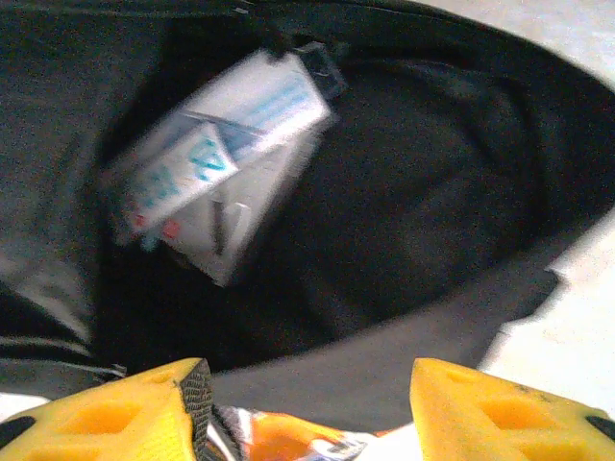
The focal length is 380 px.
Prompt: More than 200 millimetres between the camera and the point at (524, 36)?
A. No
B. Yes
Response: B. Yes

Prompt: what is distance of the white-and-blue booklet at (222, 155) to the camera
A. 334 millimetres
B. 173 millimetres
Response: A. 334 millimetres

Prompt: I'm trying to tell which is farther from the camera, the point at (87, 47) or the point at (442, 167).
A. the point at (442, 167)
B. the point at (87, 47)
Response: A. the point at (442, 167)

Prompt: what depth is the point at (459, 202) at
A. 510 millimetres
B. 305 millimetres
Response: B. 305 millimetres

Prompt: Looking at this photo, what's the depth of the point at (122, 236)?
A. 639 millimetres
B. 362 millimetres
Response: B. 362 millimetres

